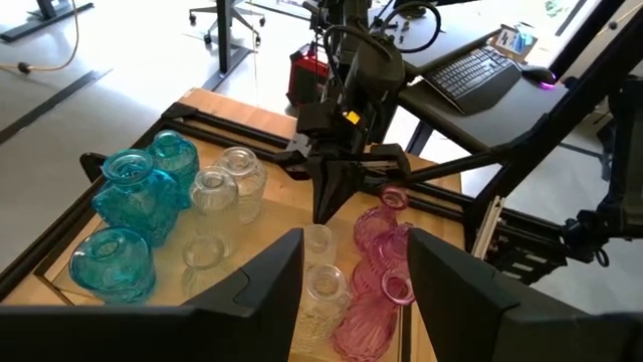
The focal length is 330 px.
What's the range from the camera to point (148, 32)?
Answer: 2455mm.
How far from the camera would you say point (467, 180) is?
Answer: 796mm.
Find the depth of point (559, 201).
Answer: 2137mm.
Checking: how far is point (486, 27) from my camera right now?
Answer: 1162mm.
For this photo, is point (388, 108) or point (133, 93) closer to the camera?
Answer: Point (388, 108).
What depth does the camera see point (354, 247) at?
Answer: 461mm.
